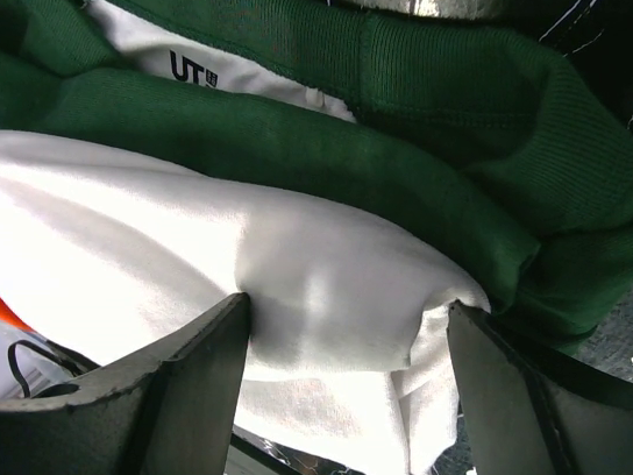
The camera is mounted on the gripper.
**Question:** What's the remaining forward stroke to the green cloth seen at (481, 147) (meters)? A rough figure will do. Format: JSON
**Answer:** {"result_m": 0.01}

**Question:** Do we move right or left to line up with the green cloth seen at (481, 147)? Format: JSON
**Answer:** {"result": "right"}

